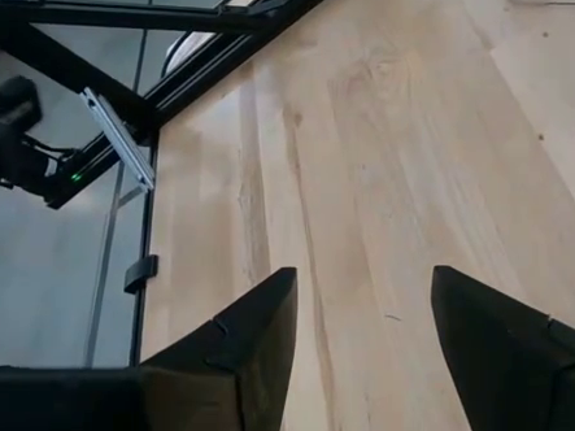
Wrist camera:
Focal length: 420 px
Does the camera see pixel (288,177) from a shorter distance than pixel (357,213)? No.
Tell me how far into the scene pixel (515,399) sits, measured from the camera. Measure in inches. The camera is 2.6 inches from pixel (515,399).
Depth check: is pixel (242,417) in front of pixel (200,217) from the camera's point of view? Yes.
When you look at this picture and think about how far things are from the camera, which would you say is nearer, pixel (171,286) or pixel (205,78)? Closer: pixel (171,286)
